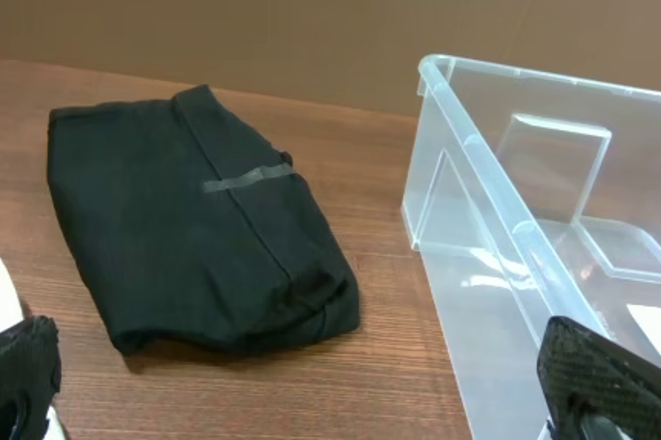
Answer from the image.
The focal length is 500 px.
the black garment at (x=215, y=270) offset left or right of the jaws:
Left 5.2 cm.
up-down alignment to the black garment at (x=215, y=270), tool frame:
Down 11.3 cm.
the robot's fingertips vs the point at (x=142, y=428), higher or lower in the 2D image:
Higher.
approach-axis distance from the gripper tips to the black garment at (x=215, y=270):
16.5 cm.
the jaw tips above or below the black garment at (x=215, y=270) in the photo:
Below.
